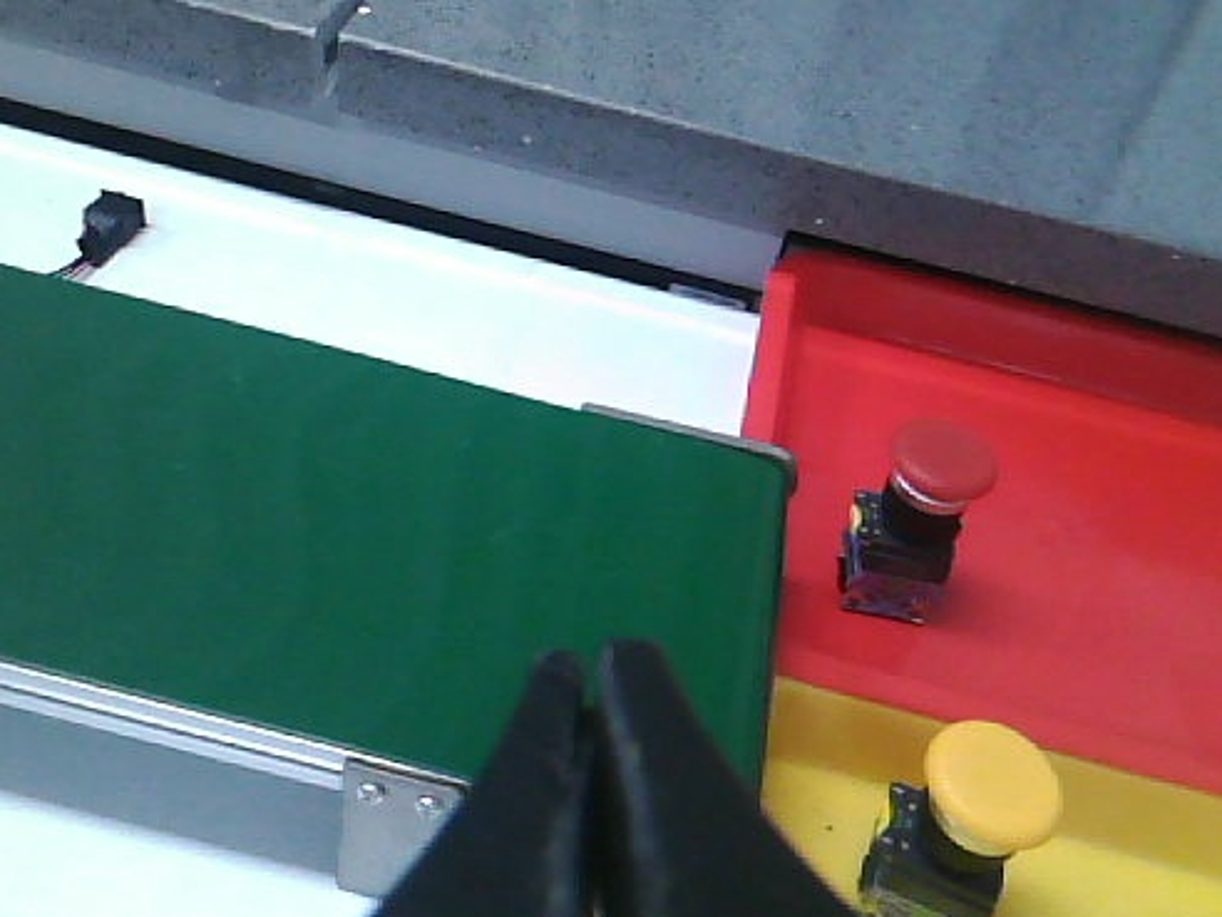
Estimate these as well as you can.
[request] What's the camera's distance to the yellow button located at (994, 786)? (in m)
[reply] around 0.336 metres
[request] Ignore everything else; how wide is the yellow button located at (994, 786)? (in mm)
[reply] around 36 millimetres
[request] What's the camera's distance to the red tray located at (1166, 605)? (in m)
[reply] around 0.499 metres
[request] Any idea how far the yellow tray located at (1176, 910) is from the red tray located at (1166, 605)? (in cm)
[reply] around 13.7 centimetres
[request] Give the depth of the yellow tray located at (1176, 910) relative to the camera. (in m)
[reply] around 0.399 metres
